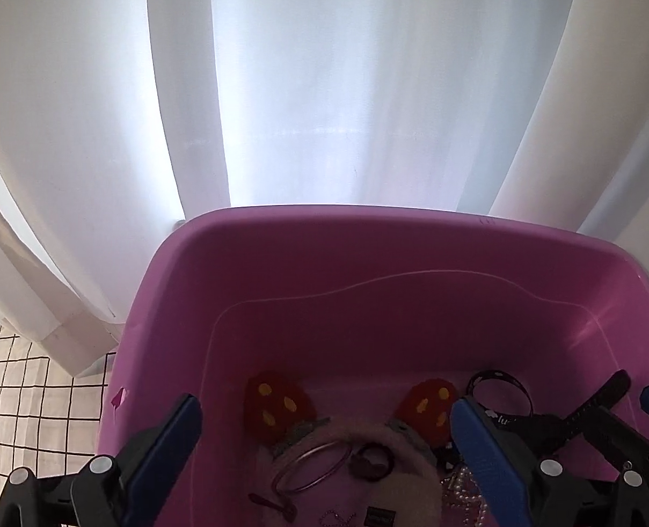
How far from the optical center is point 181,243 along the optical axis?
159mm

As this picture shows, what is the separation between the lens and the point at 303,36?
0.178 m

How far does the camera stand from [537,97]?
17.6 cm

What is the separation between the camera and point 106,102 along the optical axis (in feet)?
0.525

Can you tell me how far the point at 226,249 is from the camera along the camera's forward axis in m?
0.178

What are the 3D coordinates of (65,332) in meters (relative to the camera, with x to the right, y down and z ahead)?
(-0.259, 0.059, 0.249)

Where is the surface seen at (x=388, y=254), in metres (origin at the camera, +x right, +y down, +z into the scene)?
(0.039, -0.006, 0.196)

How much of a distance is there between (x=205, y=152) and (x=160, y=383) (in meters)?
0.137

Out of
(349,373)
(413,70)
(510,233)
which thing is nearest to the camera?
(413,70)

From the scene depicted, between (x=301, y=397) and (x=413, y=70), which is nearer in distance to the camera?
(x=413, y=70)

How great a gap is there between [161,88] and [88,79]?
0.057 metres

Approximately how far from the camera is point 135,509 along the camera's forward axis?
0.169ft

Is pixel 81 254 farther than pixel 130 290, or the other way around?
pixel 130 290

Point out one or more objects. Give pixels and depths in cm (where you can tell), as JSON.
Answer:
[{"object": "thin silver metal bangle", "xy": [309, 466]}, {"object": "glossy pink plastic tub", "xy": [380, 248], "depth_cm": 19.3}]

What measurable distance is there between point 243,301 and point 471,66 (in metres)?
0.207

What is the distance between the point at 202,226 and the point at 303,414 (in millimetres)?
174

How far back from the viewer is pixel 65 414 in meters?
0.249

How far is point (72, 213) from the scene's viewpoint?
0.174m
